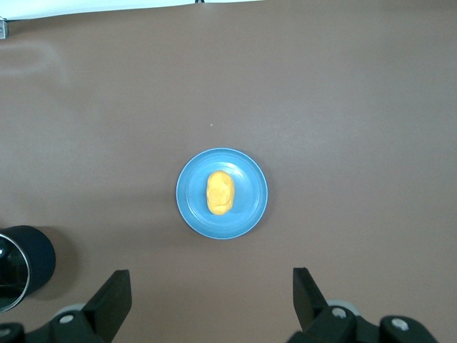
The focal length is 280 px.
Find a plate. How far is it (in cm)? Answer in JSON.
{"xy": [251, 214], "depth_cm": 60.4}
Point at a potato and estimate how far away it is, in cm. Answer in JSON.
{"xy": [221, 193], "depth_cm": 55.7}
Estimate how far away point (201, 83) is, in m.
0.609
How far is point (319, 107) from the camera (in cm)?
59.7
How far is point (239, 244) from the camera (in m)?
0.622
